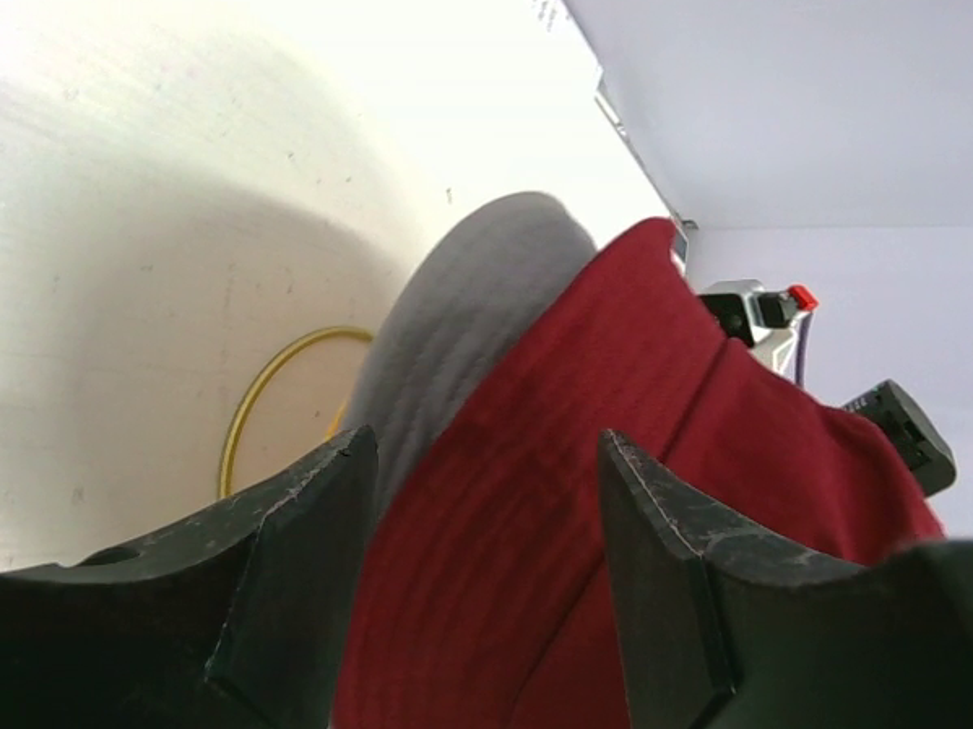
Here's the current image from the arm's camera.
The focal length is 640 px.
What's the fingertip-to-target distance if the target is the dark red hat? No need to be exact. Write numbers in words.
six centimetres
